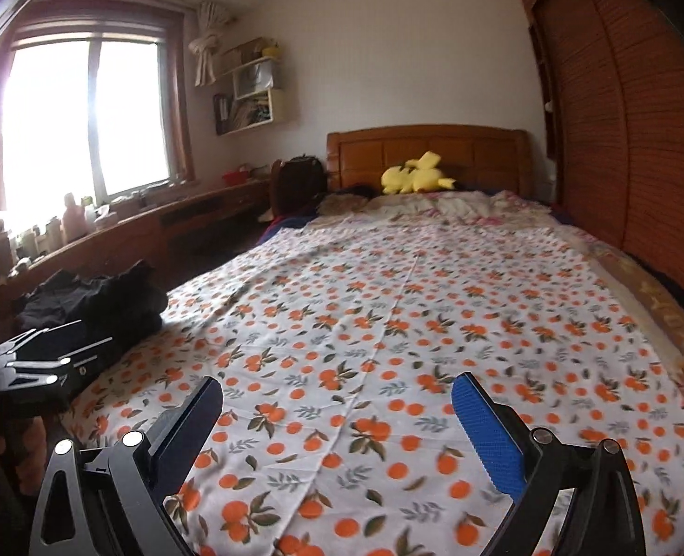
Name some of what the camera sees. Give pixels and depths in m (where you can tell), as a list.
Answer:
- wooden headboard (406, 144): 1.816 m
- bed (431, 306): 0.551 m
- window (86, 120)

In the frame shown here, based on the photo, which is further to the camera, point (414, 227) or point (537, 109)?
point (537, 109)

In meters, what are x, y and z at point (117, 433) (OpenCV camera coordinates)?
(-0.306, 0.205, 0.253)

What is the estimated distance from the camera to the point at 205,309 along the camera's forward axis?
64.4 cm

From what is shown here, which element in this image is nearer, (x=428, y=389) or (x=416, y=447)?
(x=416, y=447)

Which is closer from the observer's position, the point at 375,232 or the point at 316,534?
the point at 316,534

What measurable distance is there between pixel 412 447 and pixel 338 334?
0.267 m

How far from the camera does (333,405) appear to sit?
0.331m

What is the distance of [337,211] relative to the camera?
166.7 centimetres

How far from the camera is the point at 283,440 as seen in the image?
283 mm

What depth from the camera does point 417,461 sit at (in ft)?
0.769

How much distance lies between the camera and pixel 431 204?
1.509 meters

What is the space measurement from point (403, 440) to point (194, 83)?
2561mm

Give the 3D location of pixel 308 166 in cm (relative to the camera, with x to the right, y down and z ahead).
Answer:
(-21.1, -70.6, 170.0)

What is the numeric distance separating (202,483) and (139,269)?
1.622 ft

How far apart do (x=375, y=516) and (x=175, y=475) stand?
0.677 feet

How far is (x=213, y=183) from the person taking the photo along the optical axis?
80.58 inches

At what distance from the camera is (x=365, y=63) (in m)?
1.721
